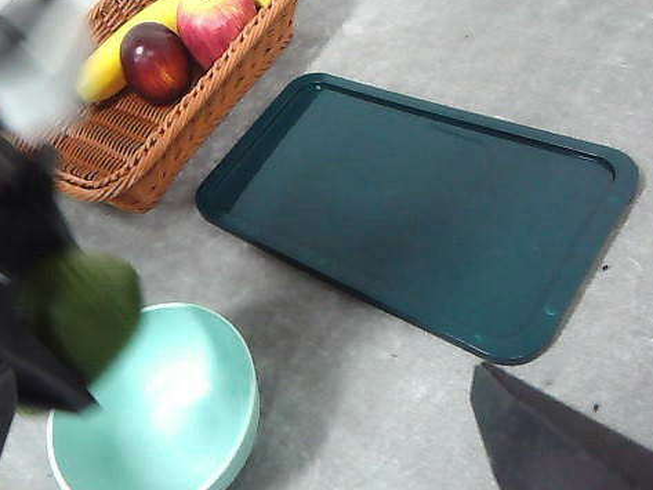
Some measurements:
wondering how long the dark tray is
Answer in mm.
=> 271
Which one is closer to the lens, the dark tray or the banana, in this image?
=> dark tray
